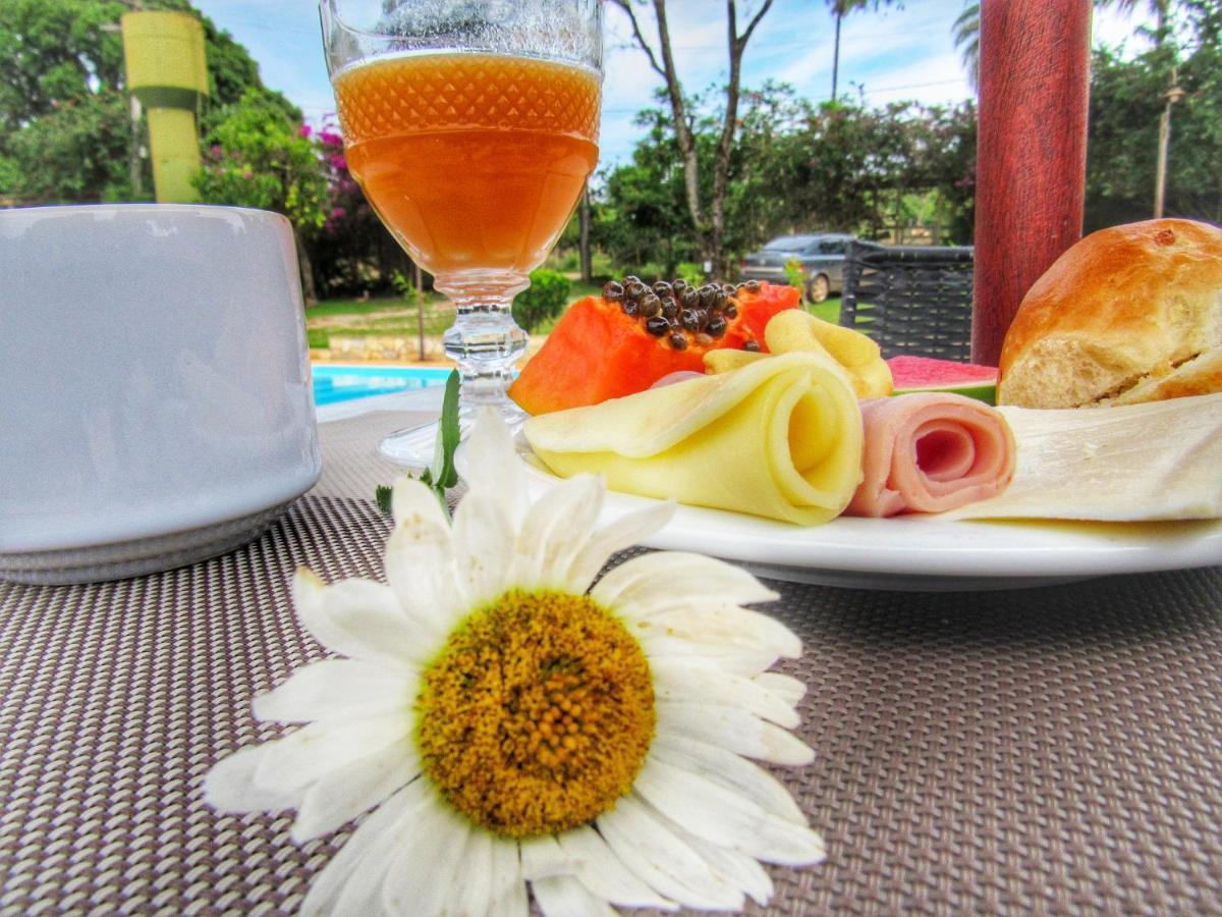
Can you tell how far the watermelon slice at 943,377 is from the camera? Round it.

about 39 centimeters

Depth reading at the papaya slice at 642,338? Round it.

about 35 centimeters

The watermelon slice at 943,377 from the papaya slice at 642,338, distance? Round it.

about 12 centimeters

